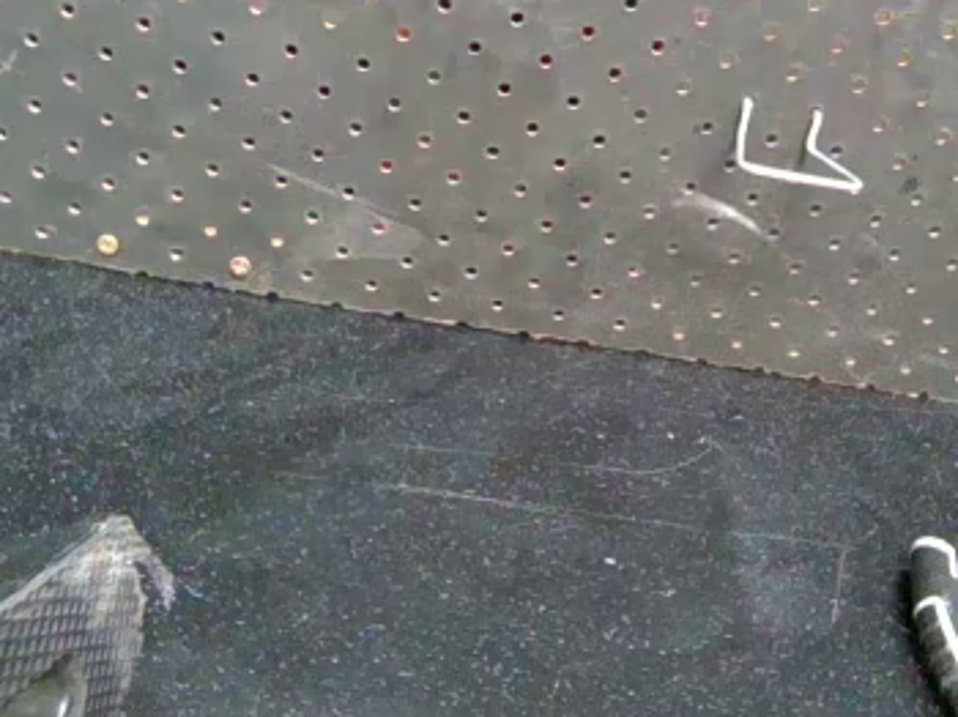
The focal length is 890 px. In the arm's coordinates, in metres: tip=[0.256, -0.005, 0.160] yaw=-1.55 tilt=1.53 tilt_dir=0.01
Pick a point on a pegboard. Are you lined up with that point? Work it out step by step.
Pegboard: pixel (296, 20)
Going straight down, the gripper lands: below the image
Offset right in the image ≈ -0.099 m
Offset up in the image ≈ 0.237 m
Image right, in the arm's axes = (cos(yaw), sin(yaw)) = (cos(-1.55), sin(-1.55)) = (0.021, -1.000)
Image up, in the arm's axes = (-sin(yaw), cos(yaw)) = (1.000, 0.021)
Move = offset right * image right + offset up * image up = -0.099 * (0.021, -1.000) + 0.237 * (1.000, 0.021) = (0.235, 0.104) m
New position = tip + move = (0.256, -0.005) + (0.235, 0.104) = (0.491, 0.099) m
Distance to move = sqrt(0.235^2 + 0.104^2) = 0.257 m
Lined up (within 0.02 m)? 0.257 >= 0.02, so no
